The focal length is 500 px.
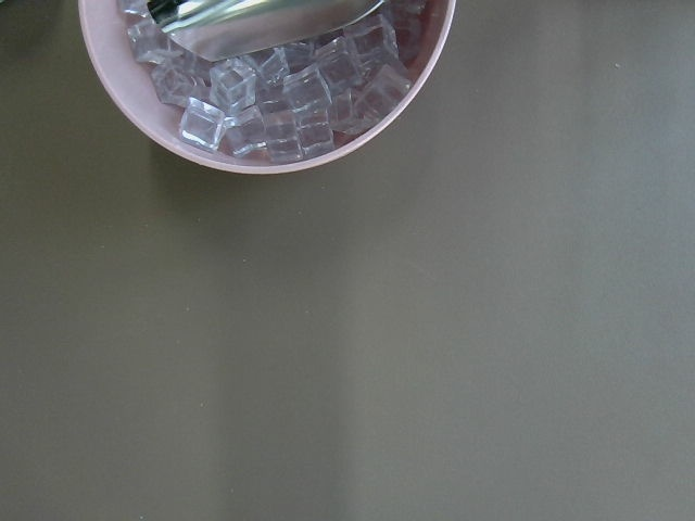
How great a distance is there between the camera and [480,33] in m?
0.338

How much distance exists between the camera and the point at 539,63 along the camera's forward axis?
33.5 cm

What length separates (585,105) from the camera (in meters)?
0.333

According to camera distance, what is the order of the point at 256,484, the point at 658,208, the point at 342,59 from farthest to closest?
1. the point at 256,484
2. the point at 658,208
3. the point at 342,59

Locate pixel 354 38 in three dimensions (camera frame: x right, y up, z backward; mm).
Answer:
(3, 127, -289)

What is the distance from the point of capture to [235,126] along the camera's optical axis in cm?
30.2

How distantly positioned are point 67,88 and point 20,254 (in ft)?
0.416

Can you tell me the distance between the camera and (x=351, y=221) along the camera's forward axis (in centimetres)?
34.7

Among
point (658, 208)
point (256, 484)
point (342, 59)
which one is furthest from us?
point (256, 484)

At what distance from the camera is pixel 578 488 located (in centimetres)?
33.6

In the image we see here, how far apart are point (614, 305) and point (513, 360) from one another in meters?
0.075

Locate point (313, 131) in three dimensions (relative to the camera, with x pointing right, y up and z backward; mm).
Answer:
(-21, 76, -301)

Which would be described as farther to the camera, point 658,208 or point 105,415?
point 105,415

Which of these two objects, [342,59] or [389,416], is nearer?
[342,59]

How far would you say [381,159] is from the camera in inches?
13.57

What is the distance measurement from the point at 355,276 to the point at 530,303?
0.119 m

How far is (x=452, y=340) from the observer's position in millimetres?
342

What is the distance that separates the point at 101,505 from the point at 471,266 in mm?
317

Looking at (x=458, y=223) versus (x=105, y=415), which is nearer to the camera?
(x=458, y=223)

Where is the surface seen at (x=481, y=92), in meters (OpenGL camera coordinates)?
(0.089, 0.112, -0.338)

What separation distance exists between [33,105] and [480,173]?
1.069ft

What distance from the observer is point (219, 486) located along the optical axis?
357 mm

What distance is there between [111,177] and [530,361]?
1.053ft
